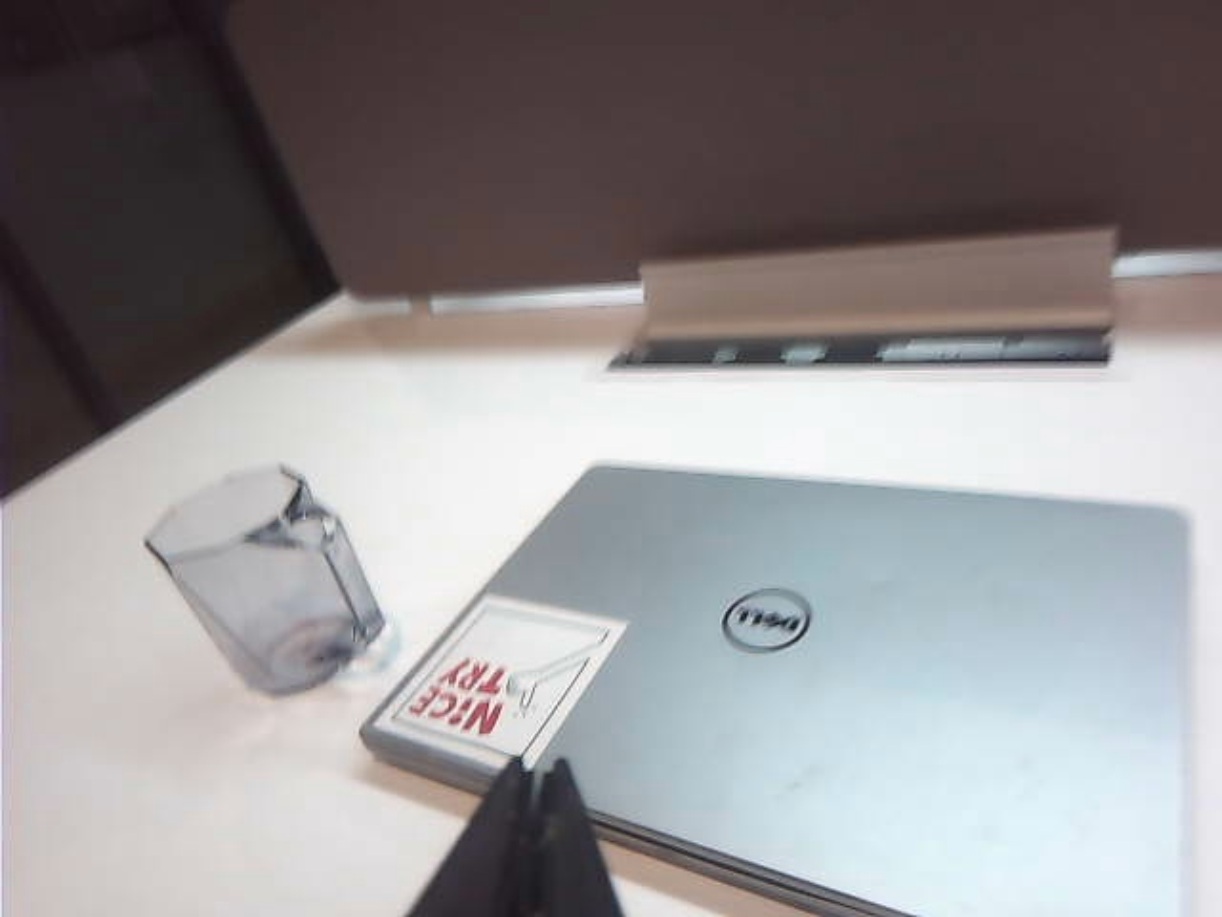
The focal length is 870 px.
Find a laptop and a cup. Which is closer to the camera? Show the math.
Laptop: at (846, 698), depth ≈ 34.8 cm
Cup: at (256, 554), depth ≈ 41.9 cm
Depths: 34.8 < 41.9
Closer: laptop
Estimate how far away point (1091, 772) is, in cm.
29.7
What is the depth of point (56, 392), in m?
2.71
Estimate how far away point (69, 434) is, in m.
2.75
